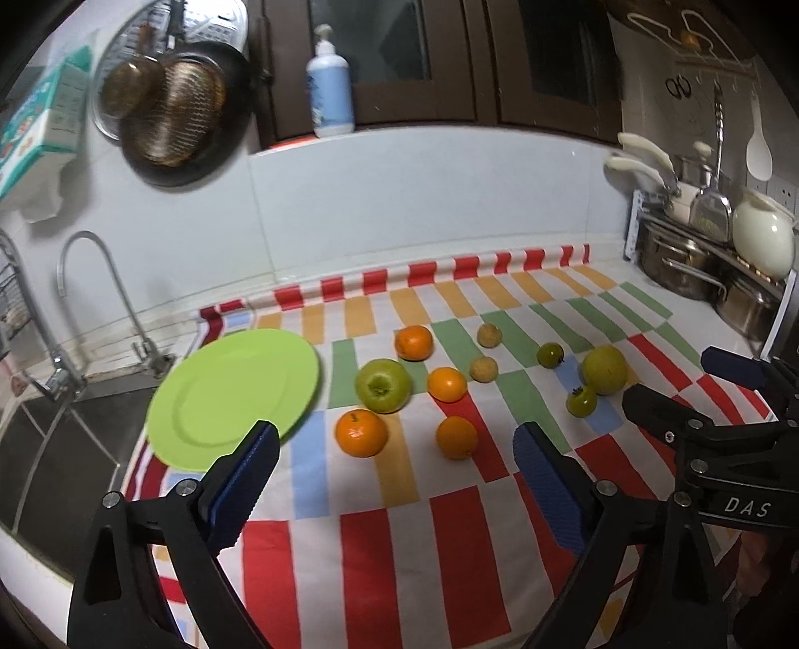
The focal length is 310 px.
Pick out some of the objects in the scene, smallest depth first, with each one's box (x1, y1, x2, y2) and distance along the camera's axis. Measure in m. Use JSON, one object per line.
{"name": "orange fruit", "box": [435, 416, 478, 460], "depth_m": 0.221}
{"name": "orange fruit", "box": [335, 409, 389, 458], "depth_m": 0.227}
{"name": "green cherry tomato", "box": [566, 386, 597, 418], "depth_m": 0.235}
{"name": "green apple", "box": [581, 345, 628, 395], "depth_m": 0.241}
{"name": "green apple", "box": [355, 358, 412, 414], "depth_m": 0.260}
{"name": "orange fruit", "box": [427, 367, 467, 403], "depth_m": 0.269}
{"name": "green plate", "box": [146, 329, 319, 472], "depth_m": 0.287}
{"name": "small brown longan", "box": [469, 356, 498, 383], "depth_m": 0.290}
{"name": "green cherry tomato", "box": [536, 342, 564, 369], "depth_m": 0.293}
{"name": "orange fruit", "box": [395, 325, 433, 361], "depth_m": 0.318}
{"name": "small brown longan", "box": [477, 323, 502, 348], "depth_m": 0.331}
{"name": "stainless steel faucet", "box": [57, 230, 174, 378], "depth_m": 0.359}

